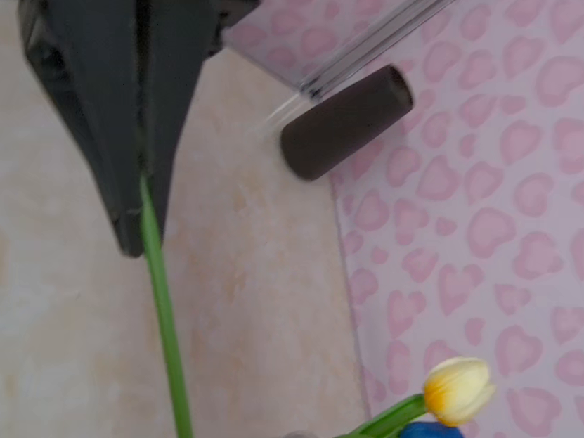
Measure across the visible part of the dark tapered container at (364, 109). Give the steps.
Actual span: about 8.6 cm
Opposite edges: (329, 96), (362, 146)
Apparent span = sqrt((362 - 329)^2 + (146 - 96)^2) = 60 px
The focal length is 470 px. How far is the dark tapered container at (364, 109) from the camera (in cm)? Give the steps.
Depth = focal length * actual span / apparent span = 470 * 8.6 / 60 = 67.4 cm
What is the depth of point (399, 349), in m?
0.736
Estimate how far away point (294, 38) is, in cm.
87.4
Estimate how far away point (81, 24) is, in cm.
12.4
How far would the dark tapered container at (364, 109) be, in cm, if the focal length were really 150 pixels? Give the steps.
Depth = focal length * actual span / apparent span = 150 * 8.6 / 60 = 21.5 cm
